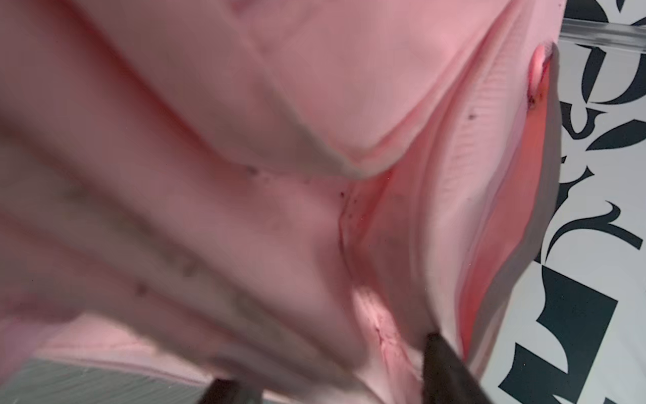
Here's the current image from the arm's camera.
point (555, 385) range from camera ... 69.8 cm
point (270, 378) range from camera ... 6.7 cm
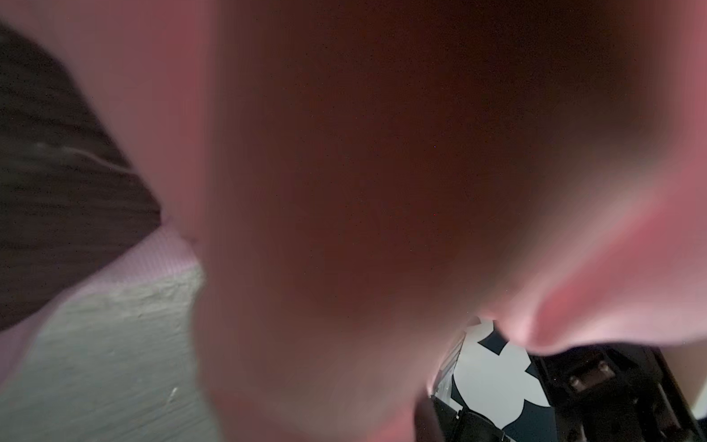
point (442, 421) range from camera ... 49.2 cm
point (391, 387) range from camera ... 7.8 cm
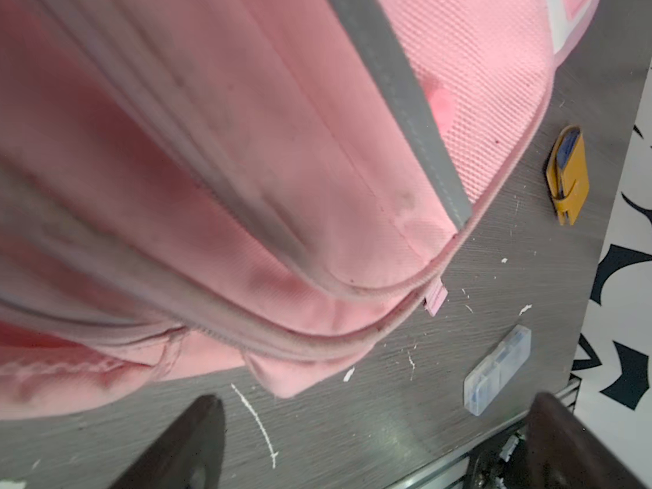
point (413, 204) range from camera ... 12.5 cm
point (445, 457) range from camera ... 45.1 cm
